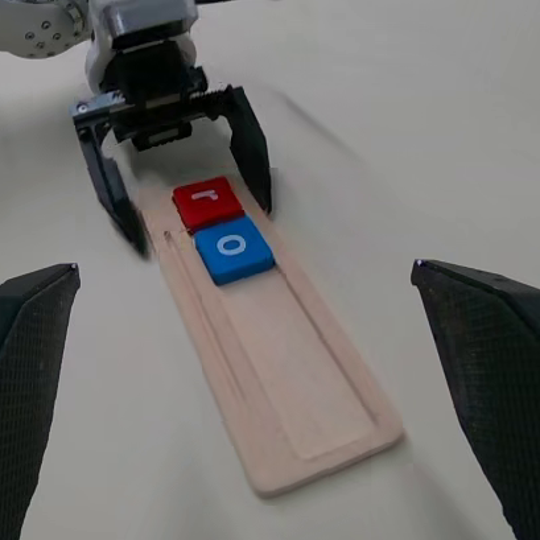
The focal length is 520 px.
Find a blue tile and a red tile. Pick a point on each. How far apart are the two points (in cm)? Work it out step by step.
Blue tile: pixel (233, 247), depth ≈ 25.7 cm
Red tile: pixel (206, 203), depth ≈ 28.0 cm
Difference across the image ≈ 2.6 cm
Depth difference = 28.0 - 25.7 = 2.3 cm
Total distance = √(difference across the image² + depth difference²) = √(2.6² + 2.3²) = 3.5 cm
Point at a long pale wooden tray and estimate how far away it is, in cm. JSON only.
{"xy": [305, 409], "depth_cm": 20.7}
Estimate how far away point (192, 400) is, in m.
0.22
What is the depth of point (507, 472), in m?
0.07
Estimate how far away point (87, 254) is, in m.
0.29
